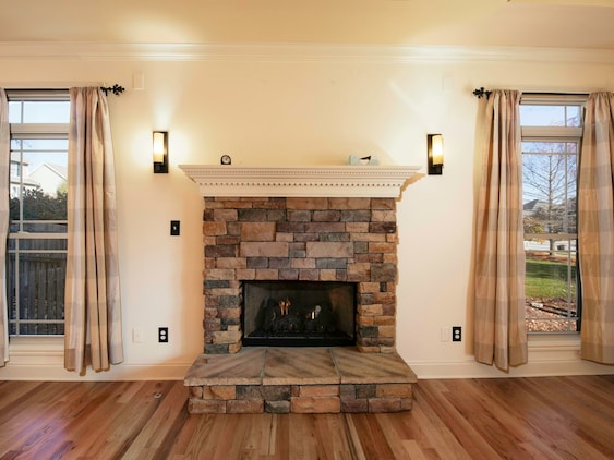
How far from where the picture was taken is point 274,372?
196cm

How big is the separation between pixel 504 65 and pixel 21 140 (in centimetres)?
400

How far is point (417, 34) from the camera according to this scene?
2.19 meters

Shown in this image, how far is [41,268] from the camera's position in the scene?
7.72ft

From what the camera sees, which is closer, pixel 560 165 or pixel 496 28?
pixel 496 28

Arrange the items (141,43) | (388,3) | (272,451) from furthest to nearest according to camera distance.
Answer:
(141,43)
(388,3)
(272,451)

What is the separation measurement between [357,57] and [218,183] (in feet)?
4.87

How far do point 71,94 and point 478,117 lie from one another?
321 centimetres

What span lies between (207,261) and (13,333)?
5.95 feet

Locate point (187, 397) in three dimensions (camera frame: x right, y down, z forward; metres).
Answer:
(-0.87, 1.21, 2.08)

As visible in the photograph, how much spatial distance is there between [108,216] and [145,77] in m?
1.14

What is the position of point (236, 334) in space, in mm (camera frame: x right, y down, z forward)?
(-544, 791, 2197)

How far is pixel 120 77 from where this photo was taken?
7.46ft

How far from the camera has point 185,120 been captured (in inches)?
90.6

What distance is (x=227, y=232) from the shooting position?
7.18 feet

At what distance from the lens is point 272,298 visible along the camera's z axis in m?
2.40

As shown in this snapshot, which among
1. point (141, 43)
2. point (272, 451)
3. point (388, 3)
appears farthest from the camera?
point (141, 43)

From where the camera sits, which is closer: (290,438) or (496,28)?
(290,438)

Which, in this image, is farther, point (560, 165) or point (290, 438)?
point (560, 165)

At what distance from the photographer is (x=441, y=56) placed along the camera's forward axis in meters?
2.38

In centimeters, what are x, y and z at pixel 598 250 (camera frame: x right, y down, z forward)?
(229, 16, 239)

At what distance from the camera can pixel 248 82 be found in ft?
7.60

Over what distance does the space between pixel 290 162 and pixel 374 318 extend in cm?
138
